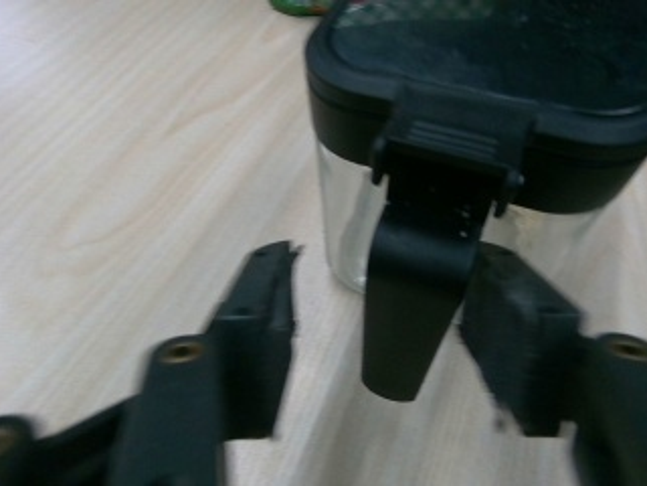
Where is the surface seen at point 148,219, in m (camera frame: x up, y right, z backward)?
(0.009, -0.071, -0.182)

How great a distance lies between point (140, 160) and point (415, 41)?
152mm

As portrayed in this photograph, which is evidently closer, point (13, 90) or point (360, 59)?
point (360, 59)

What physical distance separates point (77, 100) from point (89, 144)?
3.8cm

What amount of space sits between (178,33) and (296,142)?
12.2 cm

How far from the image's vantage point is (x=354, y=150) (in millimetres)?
95

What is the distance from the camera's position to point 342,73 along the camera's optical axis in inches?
3.39

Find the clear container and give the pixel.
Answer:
(352,227)

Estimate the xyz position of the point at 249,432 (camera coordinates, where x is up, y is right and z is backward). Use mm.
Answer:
(-33, -13, -77)

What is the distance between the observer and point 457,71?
8.3 centimetres

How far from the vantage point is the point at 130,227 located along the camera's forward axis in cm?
18.1

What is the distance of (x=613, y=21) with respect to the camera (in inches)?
3.42

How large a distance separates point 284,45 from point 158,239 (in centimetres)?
13.9

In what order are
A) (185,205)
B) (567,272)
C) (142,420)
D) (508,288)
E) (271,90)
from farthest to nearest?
(271,90) → (185,205) → (567,272) → (508,288) → (142,420)

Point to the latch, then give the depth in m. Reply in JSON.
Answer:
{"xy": [423, 274], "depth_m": 0.078}

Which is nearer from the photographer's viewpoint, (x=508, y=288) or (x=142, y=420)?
(x=142, y=420)

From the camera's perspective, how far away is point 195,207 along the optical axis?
7.27 inches

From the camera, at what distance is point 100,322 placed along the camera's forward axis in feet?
0.515

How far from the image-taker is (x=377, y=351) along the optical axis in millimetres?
99
